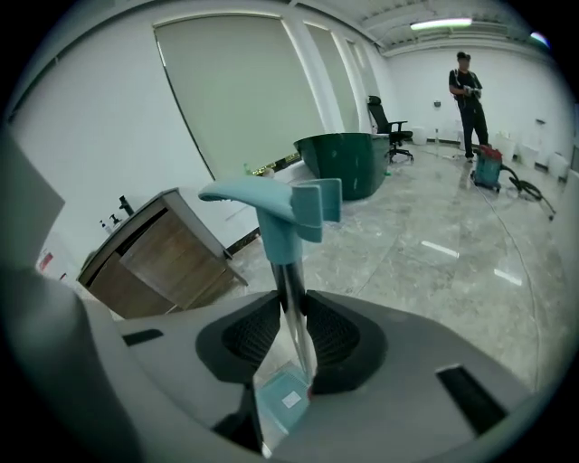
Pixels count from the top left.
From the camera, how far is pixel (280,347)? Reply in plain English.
Relative to the camera, pixel (280,347) sits at a depth of 20.9 in.

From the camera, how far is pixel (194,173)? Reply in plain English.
Relative to the camera, pixel (194,173) sits at a depth of 35.0 in.

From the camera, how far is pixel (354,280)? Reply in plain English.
Relative to the camera, pixel (354,280) sits at a depth of 27.4 in.

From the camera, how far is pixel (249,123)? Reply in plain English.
Relative to the camera, pixel (249,123) sits at a depth of 43.6 in.

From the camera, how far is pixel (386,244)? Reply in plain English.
Relative to the camera, pixel (386,244) sits at a depth of 31.3 in.

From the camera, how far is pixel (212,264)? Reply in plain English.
Relative to the camera, pixel (212,264) sits at a depth of 28.3 in.

